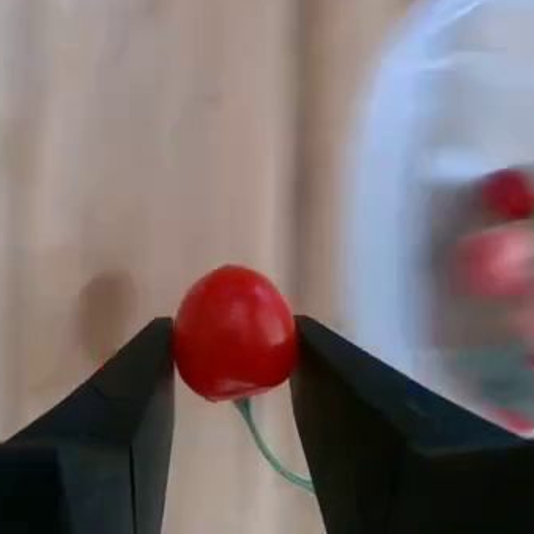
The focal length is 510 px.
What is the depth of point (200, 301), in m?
0.09
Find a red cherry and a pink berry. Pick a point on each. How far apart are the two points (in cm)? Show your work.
Red cherry: at (511, 189), depth ~ 18.5 cm
Pink berry: at (500, 251), depth ~ 17.4 cm
Difference in the image plane ~ 2.5 cm
Depth difference = 18.5 - 17.4 = 1.1 cm
Straight-line distance = sqrt(difference in the image plane**2 + depth difference**2) = sqrt(2.5**2 + 1.1**2) = 2.7 cm
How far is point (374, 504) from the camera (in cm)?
6.6
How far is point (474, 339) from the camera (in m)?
0.19
